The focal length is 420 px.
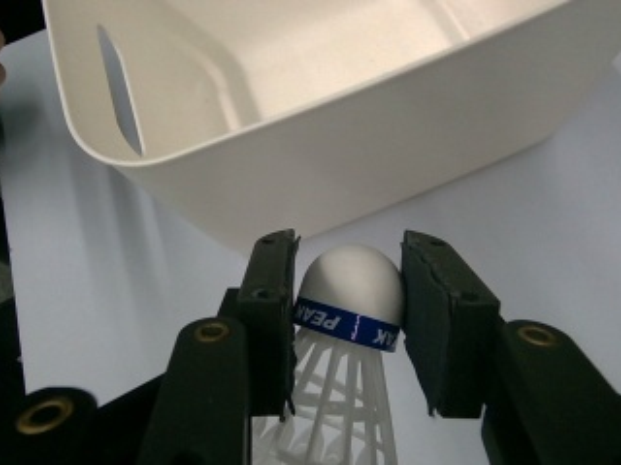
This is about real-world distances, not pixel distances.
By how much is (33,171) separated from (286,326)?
0.345m

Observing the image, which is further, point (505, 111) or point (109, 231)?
point (109, 231)

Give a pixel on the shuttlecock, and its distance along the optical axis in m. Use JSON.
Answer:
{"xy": [352, 312], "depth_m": 0.086}

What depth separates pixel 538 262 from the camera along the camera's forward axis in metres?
0.259

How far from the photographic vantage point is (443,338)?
7.3 centimetres

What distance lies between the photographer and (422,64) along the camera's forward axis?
142mm

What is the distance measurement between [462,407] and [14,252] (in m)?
0.344

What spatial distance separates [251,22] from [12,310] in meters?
0.436

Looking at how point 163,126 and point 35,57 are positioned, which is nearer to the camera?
point 163,126

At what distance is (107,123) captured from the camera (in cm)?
18.3

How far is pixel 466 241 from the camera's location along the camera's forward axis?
0.269 m

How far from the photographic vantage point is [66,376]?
27.7 centimetres

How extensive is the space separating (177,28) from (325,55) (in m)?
0.110

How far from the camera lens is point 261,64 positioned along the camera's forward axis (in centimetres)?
33.0

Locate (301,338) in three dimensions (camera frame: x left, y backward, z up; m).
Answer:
(0.002, -0.090, -0.023)

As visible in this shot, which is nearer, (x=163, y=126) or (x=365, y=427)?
(x=365, y=427)

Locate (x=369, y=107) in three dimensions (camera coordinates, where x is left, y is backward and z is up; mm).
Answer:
(-22, -156, 46)

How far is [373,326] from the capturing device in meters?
0.086
